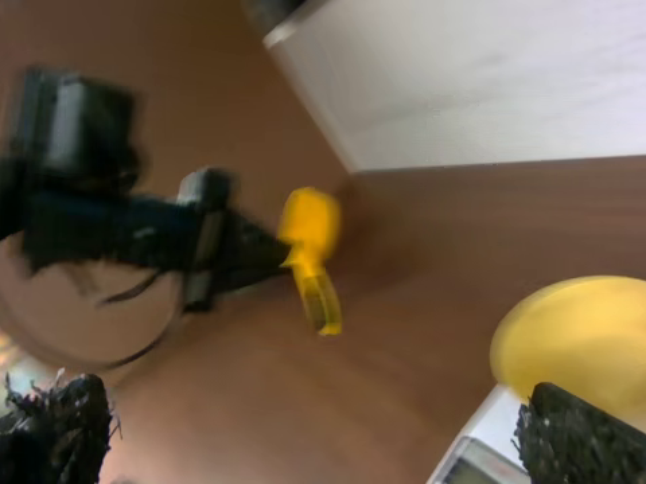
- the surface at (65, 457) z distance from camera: 81 millimetres
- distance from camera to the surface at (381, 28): 726 millimetres
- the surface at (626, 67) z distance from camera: 488 millimetres
